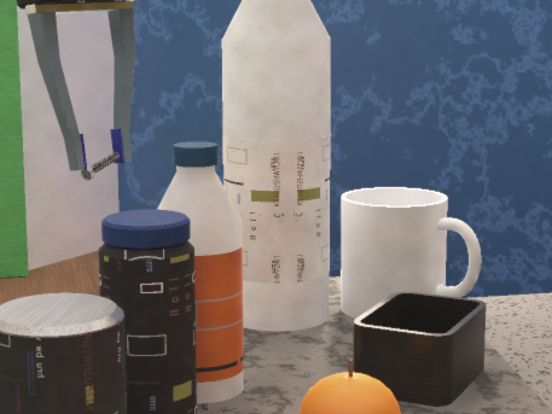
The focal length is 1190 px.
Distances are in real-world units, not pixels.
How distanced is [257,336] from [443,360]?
0.201 m

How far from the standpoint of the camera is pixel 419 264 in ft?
3.227

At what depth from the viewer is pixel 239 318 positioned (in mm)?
815

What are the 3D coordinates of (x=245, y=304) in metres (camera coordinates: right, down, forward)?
(-0.025, 0.080, 0.972)

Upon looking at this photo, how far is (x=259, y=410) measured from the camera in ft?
2.602

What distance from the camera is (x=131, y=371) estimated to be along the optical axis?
0.728 m

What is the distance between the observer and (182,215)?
0.745 metres

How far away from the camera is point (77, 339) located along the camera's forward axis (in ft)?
2.013

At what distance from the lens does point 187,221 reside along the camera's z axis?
735 millimetres

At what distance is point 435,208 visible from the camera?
98.3 cm

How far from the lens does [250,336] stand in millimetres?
955

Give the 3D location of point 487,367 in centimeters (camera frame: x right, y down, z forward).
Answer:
(15.4, 11.7, 88.2)

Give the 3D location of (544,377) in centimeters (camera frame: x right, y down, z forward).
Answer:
(19.2, 12.2, 87.0)
